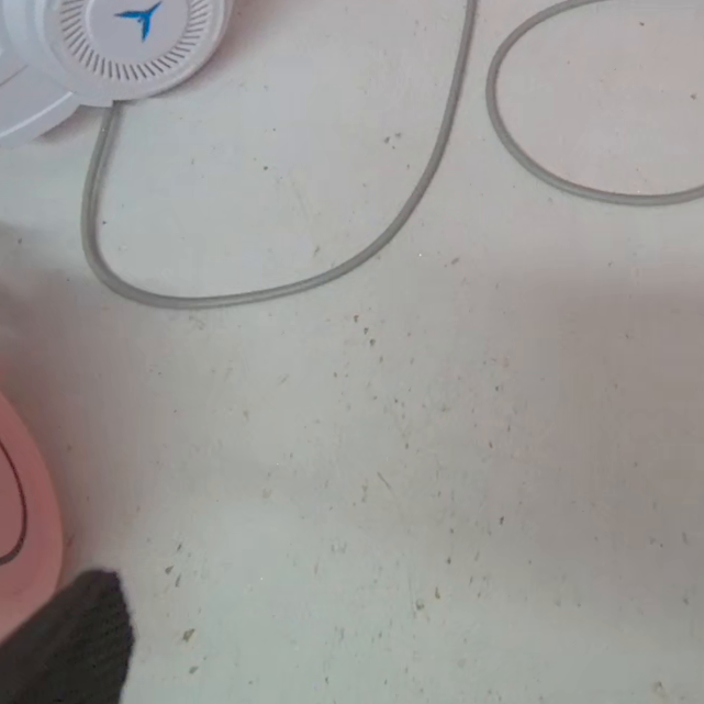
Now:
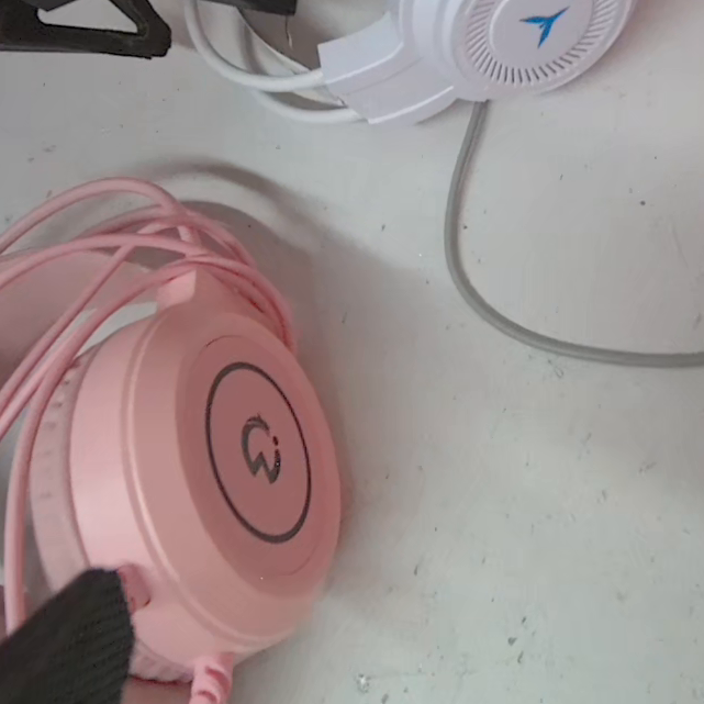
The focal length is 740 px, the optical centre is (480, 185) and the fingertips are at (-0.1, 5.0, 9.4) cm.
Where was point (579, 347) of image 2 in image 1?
[216, 298]
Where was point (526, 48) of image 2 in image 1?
[131, 44]
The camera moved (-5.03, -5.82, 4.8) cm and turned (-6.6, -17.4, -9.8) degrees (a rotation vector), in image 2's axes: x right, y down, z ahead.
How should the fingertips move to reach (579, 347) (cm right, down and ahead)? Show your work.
Match in image 1: (216, 298)
Lens distortion: small
Without the rotation = (216, 298) rotated by (6.6, 17.4, 9.8) degrees = (444, 183)
Shift in y = 183 − 347 = -164 px
Pixels from centre = 183 − 185 = -2 px
Depth = (focal length × move down − pixels from centre × move ahead) / shift = (740 × (-5.82) − (-2) × 4.8) / (-164) = (-4306.8 − (-9.6)) / (-164) = -4297.2 / (-164) = 26.2 cm
Right of the camera ≈ 3.5 cm
Down from the camera ≈ 5.4 cm
Offset = (right, down, depth) − fingertips = (3.5, 5.4, 26.2) − (-0.1, 5.0, 9.4) = (3.6, 0.4, 16.8) cm
Would closing now pinch that exact spot? no
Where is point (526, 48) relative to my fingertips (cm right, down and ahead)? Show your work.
Match in image 1: (131, 44)
Lens distortion: small
Without the rotation = (131, 44) rotated by (6.6, 17.4, 9.8) degrees = (404, -67)
Shift in x = 404 − 526 = -122 px
Pixels from centre = 404 − 480 = -76 px
Depth = (focal length × move right − pixels from centre × move ahead) / shift = (740 × (-5.03) − (-76) × 4.8) / (-122) = (-3722.2 − (-364.8)) / (-122) = -3357.4 / (-122) = 27.5 cm
Right of the camera ≈ 1.7 cm
Down from the camera ≈ -4.8 cm
Offset = (right, down, depth) − fingertips = (1.7, -4.8, 27.5) − (-0.1, 5.0, 9.4) = (1.8, -9.8, 18.1) cm
Would closing now pinch that exact spot? no
